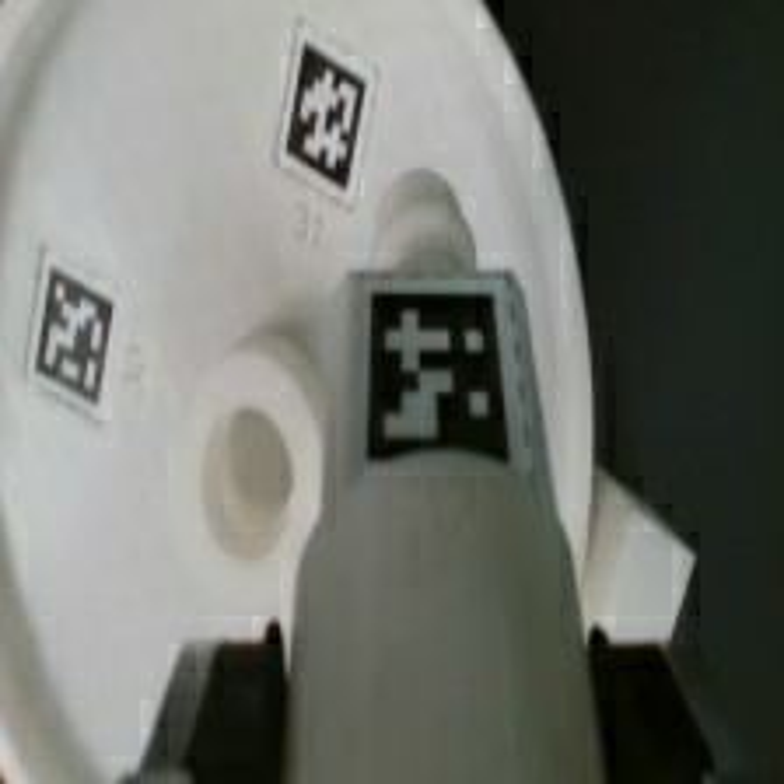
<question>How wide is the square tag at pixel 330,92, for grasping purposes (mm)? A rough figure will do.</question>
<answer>approximately 27 millimeters</answer>
